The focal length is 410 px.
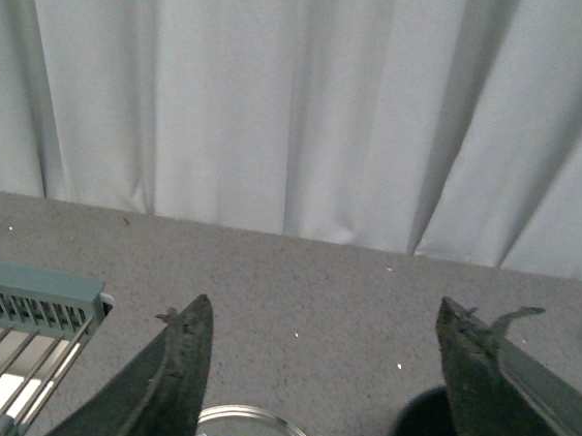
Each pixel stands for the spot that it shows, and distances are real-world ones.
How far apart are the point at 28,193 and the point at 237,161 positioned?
1.188 ft

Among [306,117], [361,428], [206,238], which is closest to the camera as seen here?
[361,428]

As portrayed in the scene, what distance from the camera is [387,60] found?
0.46m

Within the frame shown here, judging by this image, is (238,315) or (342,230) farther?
(342,230)

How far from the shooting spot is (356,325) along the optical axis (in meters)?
0.48

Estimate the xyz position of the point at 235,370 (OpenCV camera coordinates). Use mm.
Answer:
(-56, 154, 409)

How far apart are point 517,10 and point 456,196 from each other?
0.693 feet

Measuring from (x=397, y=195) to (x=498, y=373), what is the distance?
1.610ft

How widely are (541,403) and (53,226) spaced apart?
2.121 ft

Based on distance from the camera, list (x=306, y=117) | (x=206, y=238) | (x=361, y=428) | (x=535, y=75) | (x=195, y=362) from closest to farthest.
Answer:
1. (x=195, y=362)
2. (x=361, y=428)
3. (x=535, y=75)
4. (x=306, y=117)
5. (x=206, y=238)

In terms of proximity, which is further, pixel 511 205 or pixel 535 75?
pixel 511 205

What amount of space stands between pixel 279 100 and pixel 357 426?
1.200 ft

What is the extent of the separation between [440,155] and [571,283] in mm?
272

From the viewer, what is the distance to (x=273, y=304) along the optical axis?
493mm

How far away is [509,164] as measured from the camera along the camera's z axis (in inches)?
20.20

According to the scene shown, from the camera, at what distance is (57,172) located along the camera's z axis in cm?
63.3

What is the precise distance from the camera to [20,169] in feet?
2.05

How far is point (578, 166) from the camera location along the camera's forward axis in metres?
0.49

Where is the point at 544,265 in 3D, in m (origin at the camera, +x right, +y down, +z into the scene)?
(0.357, 0.066, 0.584)

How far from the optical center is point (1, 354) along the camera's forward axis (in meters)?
0.48

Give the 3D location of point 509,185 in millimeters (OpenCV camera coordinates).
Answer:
(280, -42, 536)

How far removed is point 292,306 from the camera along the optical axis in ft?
1.62

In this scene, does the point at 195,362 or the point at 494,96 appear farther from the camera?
the point at 494,96
